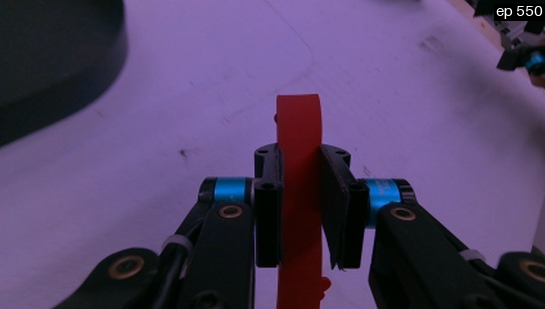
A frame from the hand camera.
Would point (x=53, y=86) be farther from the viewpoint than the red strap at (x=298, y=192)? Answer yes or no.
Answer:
Yes
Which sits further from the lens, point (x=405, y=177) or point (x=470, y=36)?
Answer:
Point (x=470, y=36)
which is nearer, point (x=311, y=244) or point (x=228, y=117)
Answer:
Point (x=311, y=244)
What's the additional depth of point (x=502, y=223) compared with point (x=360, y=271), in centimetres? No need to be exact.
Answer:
7 cm
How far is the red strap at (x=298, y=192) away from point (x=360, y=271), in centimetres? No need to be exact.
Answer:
13 cm
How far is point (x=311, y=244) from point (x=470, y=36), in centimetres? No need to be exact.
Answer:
48 cm
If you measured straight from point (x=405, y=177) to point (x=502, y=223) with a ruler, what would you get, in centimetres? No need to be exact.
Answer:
12 cm
